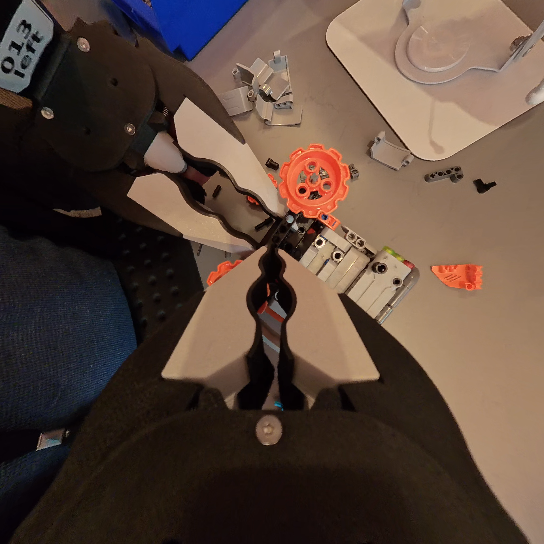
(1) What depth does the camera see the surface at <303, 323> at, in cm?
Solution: 8 centimetres
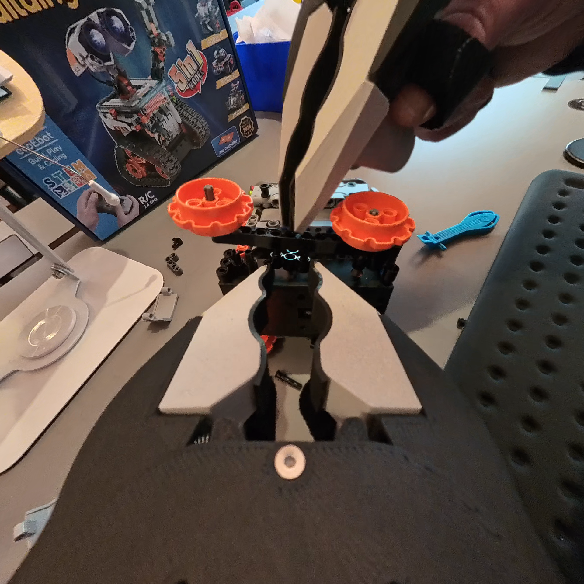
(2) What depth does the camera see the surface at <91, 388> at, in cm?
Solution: 23 centimetres
